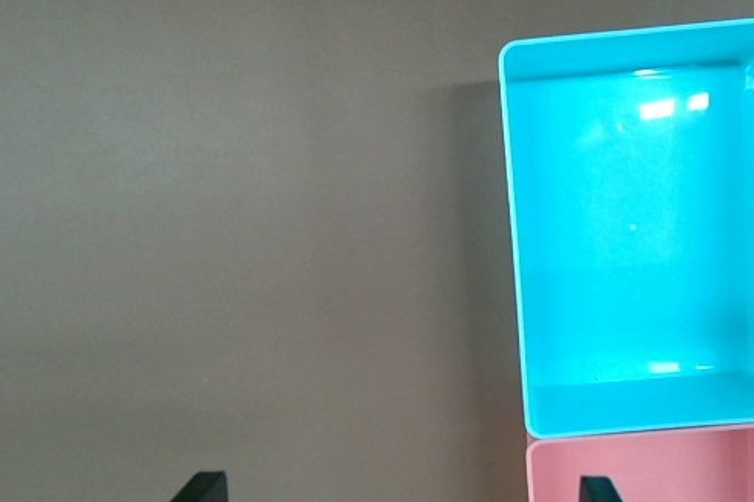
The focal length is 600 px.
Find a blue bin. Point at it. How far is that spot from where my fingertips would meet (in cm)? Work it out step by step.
Where the fingertips would meet: at (409, 490), depth ≈ 16.4 cm
Blue bin: at (663, 142), depth ≈ 56.3 cm
Ahead = object depth − fingertip depth = 56.3 − 16.4 = 39.9 cm
Right of the fingertips ≈ 21.4 cm
Down from the fingertips ≈ -18.2 cm
Distance = √(ahead² + right² + down²) = √(39.9² + 21.4² + (-18.2)²) = 48.8 cm
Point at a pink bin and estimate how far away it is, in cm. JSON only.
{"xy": [720, 493], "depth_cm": 60.0}
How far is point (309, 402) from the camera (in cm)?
60.3
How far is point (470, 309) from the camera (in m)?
0.587
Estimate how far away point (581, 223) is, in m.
0.575
